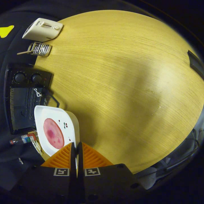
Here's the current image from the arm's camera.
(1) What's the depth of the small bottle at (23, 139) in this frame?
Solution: 342 mm
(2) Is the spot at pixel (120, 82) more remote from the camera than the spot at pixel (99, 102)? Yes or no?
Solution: No
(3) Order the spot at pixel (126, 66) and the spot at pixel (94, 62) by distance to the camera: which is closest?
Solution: The spot at pixel (126, 66)
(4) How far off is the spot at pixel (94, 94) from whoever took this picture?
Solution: 220 mm
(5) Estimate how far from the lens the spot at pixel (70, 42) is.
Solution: 237 mm
